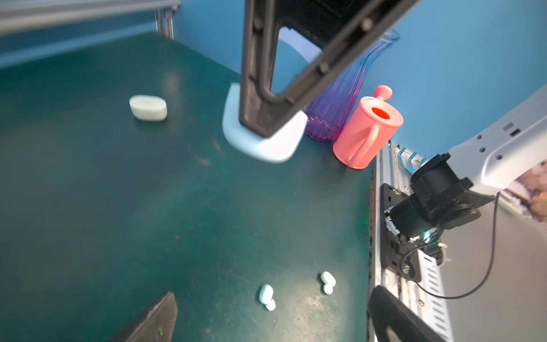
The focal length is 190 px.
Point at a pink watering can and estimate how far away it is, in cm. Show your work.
Position in the image: (375, 122)
Edge pixels: (352, 114), (387, 142)
Apparent span = √((387 − 352)² + (142 − 114)²) = 45 px
Real span ≈ 9.1 cm
Depth = focal length × real span ÷ apparent span = 190 × 9.1 ÷ 45 = 38.4 cm
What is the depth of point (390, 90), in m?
0.454
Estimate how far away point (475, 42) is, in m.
0.407
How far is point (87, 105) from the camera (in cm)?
34.4
